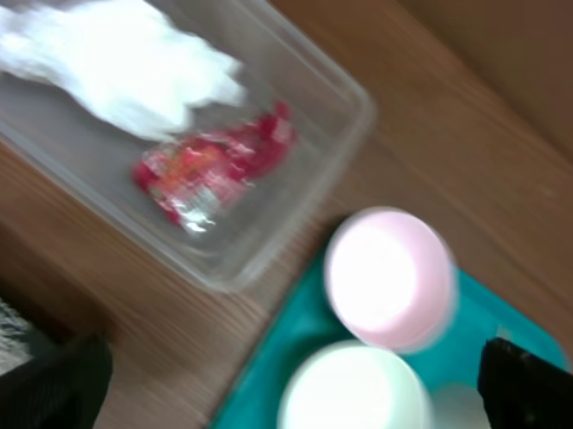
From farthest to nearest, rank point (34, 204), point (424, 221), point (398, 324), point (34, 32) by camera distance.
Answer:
point (424, 221) → point (398, 324) → point (34, 204) → point (34, 32)

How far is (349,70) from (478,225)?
22.4cm

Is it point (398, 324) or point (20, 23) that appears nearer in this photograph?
point (20, 23)

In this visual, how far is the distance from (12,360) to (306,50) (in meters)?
0.375

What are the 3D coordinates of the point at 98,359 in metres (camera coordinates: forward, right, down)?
(0.091, -0.044, 0.034)

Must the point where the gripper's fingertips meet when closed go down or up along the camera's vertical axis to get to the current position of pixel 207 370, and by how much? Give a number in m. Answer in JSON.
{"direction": "down", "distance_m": 0.096}

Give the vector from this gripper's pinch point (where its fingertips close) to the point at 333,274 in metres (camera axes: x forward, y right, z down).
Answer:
(0.237, 0.039, 0.018)

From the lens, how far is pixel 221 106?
0.372 m

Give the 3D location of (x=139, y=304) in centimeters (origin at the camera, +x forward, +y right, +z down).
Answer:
(32.2, -12.1, 7.4)

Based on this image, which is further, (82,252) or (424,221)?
(424,221)

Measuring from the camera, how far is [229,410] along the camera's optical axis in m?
0.318

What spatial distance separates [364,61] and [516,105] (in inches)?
8.00

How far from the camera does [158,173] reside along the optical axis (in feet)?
1.040

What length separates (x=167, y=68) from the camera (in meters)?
0.302

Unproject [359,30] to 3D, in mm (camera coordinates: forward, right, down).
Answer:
(435, 83, -209)

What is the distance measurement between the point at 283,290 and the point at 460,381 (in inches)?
7.91

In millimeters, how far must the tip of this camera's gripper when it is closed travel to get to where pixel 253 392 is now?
260

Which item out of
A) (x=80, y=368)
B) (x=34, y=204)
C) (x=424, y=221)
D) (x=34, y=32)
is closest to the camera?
(x=80, y=368)

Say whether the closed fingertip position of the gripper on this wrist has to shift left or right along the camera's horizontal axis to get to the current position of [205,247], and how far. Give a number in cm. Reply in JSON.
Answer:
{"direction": "left", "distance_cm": 7.1}

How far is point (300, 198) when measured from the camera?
37.6 cm

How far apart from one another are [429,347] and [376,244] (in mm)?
119

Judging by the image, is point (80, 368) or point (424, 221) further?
point (424, 221)

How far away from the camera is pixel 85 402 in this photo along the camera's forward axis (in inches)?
3.37

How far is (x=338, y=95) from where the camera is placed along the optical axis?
0.409 m

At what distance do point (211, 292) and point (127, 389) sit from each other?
3.87 inches

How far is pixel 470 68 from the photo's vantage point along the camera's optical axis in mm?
466

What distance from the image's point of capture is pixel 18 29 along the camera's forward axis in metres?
0.282
